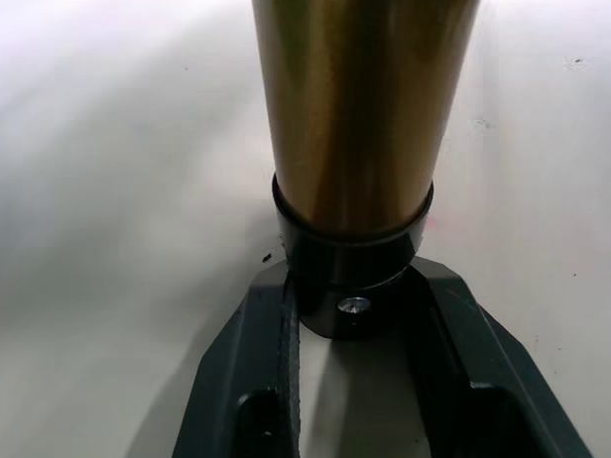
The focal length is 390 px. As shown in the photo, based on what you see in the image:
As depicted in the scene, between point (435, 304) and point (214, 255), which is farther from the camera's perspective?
point (214, 255)

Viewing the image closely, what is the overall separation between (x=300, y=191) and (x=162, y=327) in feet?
0.195

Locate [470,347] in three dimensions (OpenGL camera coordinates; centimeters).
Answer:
(2.6, -1.9, -6.2)

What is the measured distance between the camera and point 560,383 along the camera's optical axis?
86 mm

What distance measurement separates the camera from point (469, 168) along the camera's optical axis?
0.443ft

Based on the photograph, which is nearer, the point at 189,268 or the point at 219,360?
the point at 219,360

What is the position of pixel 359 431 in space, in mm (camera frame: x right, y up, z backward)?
(11, -43, -82)

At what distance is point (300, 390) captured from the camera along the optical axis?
0.088 meters

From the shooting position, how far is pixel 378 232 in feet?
0.211

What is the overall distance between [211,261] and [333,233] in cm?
5.6

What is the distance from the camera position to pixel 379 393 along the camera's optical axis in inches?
3.44

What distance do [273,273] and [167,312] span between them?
0.120ft

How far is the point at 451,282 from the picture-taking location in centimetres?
7.5

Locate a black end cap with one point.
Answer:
(354, 282)

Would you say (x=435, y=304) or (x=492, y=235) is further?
(x=492, y=235)

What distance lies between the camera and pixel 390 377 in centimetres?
9.0

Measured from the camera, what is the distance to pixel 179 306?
4.02 inches

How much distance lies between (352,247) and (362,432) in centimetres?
4.4
